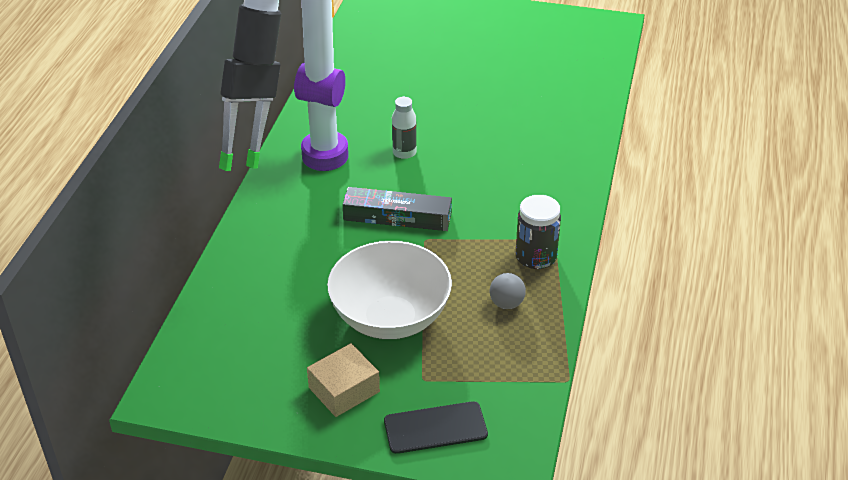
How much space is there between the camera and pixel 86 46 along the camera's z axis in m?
3.91

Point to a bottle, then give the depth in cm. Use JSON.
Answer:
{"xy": [404, 129], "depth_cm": 213.8}

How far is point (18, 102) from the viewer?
144.81 inches

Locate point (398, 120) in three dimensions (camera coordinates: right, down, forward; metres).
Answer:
(-0.045, -0.212, 2.130)

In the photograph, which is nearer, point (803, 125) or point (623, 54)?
point (623, 54)

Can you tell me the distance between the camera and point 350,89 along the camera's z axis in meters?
2.34

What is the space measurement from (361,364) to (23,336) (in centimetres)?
47.5

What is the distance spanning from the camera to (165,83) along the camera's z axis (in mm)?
1996

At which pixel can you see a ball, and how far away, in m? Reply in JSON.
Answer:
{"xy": [507, 291], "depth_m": 1.860}

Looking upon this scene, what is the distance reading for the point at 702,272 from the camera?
3.12 meters

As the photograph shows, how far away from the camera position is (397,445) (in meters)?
1.69

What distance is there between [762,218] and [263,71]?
1.91 metres

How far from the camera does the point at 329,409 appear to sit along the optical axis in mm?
1745

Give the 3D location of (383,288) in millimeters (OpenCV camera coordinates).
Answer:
(-65, 78, 1921)

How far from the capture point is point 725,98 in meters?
3.69

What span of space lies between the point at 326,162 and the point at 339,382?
1.767 ft

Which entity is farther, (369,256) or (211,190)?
(211,190)

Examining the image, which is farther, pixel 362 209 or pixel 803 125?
pixel 803 125

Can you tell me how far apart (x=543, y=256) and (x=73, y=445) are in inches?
31.50
